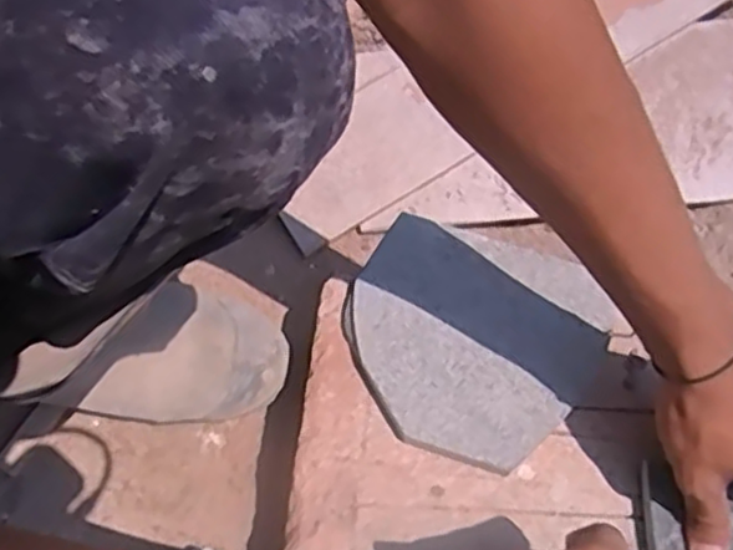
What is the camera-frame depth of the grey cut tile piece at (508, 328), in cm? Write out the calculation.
Edges: (345, 313), (638, 402)
Real size across the line of sight ≈ 19.3 cm
Size in the image = √((638 − 345)² + (402 − 313)²) = 306 px
Focal length ≈ 790 px
Distance = focal length × real size / size in the image = 790 × 19.3 / 306 = 49.8 cm
